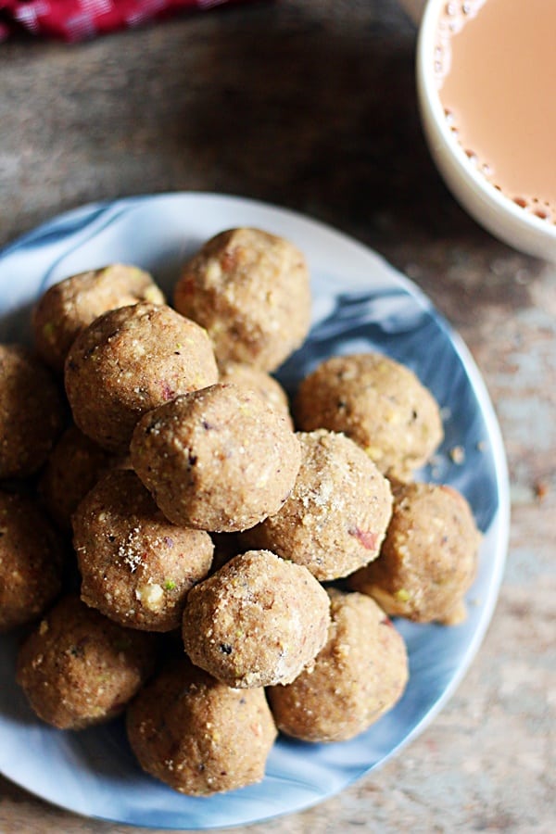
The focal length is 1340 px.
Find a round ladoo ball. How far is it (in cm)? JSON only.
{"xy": [216, 458], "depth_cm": 32.2}
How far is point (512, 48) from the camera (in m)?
0.400
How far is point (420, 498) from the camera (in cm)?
38.4
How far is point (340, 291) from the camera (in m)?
0.425
